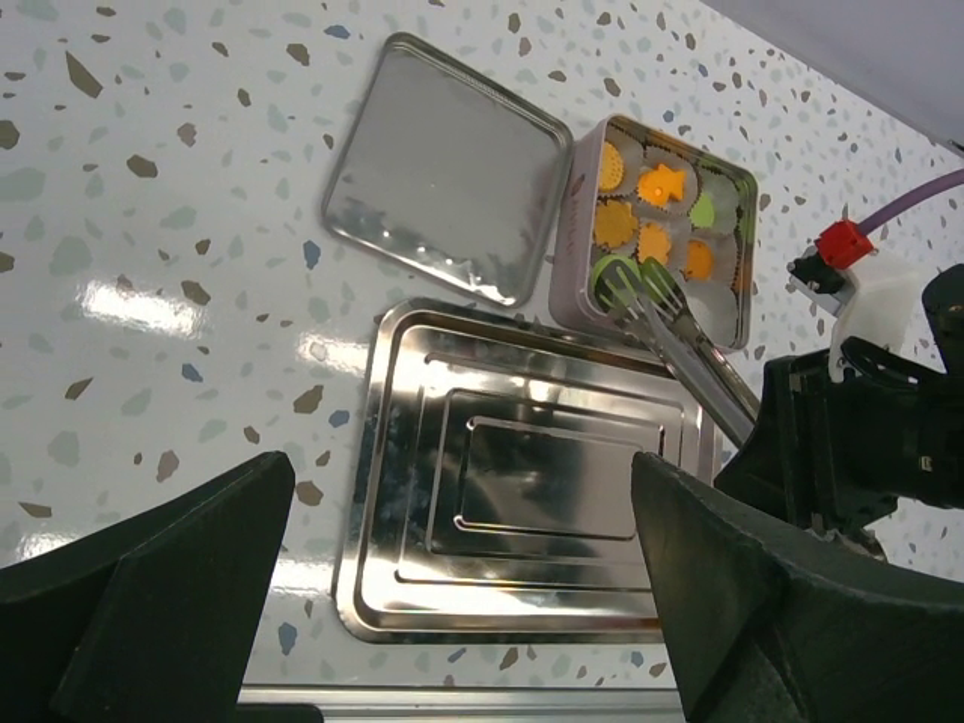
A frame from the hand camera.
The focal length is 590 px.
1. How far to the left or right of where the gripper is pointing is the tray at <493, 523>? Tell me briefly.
My estimate is 0.4 inches to the right.
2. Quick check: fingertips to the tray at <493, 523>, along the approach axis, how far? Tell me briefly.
5.5 inches from the fingertips.
